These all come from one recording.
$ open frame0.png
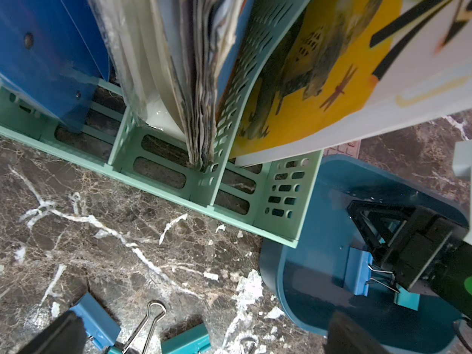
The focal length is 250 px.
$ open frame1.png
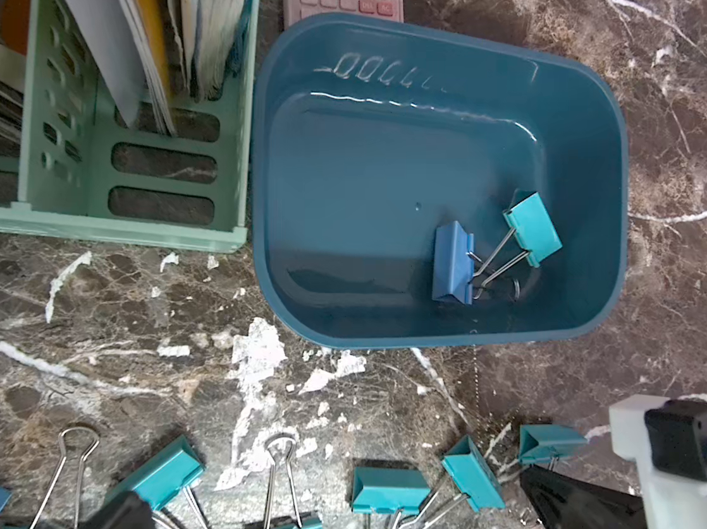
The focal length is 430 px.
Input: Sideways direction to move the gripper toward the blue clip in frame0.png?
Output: left
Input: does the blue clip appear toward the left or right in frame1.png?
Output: right
